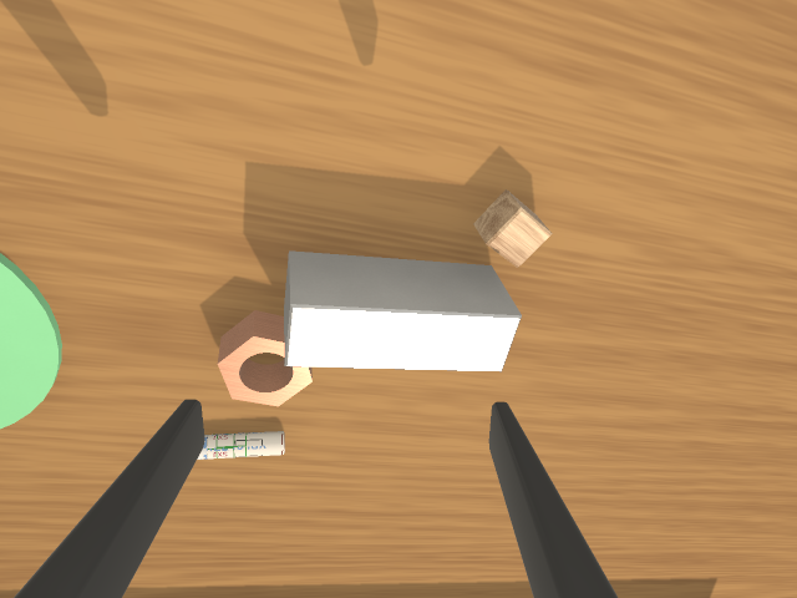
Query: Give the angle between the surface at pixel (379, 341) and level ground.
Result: About 0°
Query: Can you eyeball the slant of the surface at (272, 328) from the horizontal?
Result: About 90°
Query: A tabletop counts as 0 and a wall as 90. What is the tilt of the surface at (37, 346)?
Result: About 0°
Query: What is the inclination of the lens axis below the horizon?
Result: About 54°
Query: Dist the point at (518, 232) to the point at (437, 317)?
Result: About 0.043 m
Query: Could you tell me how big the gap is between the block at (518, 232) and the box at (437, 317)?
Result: About 0.009 m
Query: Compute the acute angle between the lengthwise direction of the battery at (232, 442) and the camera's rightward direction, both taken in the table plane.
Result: About 7°
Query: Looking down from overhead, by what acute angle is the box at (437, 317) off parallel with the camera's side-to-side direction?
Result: About 10°
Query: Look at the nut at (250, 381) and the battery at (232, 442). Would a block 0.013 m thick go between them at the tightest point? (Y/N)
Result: Y
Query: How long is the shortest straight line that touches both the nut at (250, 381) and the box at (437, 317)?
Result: About 0.004 m
